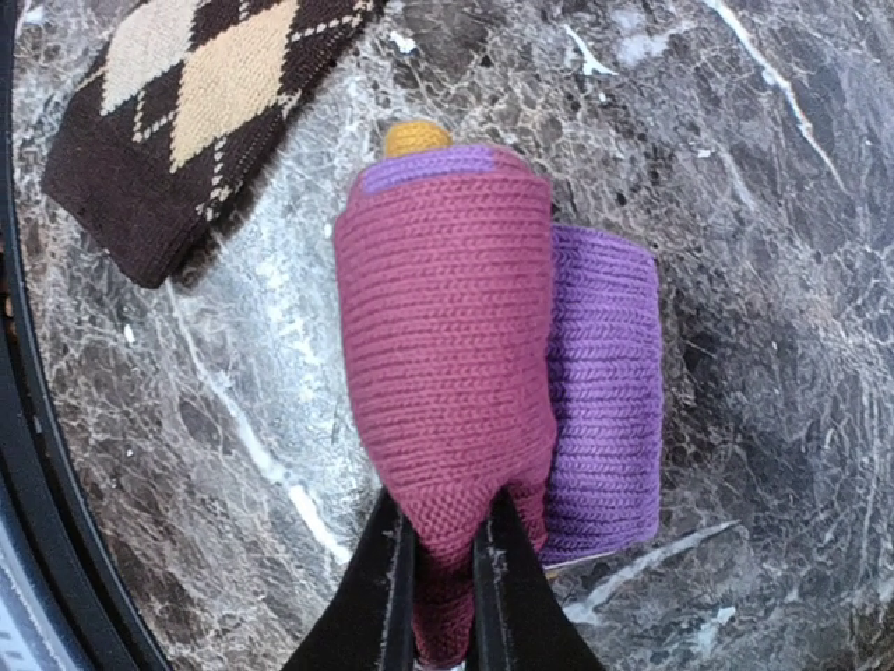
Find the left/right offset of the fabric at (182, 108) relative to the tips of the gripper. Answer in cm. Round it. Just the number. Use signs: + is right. -7
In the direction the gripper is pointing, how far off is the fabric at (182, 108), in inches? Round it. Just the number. 3
